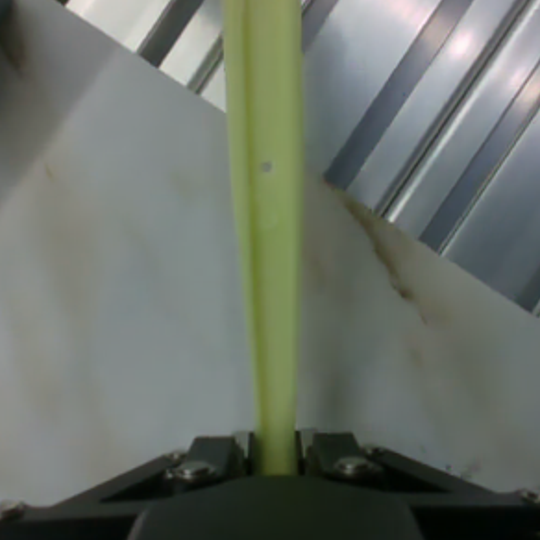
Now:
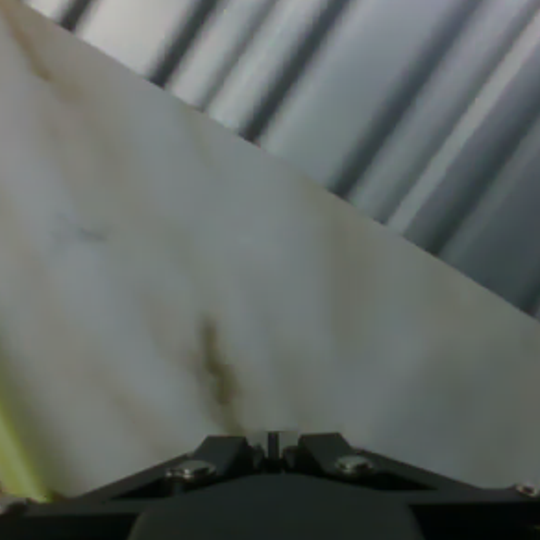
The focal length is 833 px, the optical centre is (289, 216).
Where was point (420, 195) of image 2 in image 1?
out of view
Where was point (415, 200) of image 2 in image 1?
out of view
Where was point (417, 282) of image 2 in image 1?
out of view
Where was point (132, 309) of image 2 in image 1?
out of view
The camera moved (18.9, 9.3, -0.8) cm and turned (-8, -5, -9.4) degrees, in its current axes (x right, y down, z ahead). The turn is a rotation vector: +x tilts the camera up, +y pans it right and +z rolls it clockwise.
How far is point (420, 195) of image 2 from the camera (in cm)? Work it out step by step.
Same point in image 1: out of view, so can't triangulate
Depth by eye ≈ 28.3 cm
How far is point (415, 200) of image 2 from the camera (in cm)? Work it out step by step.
Same point in image 1: out of view, so can't triangulate
Depth by eye ≈ 28.4 cm
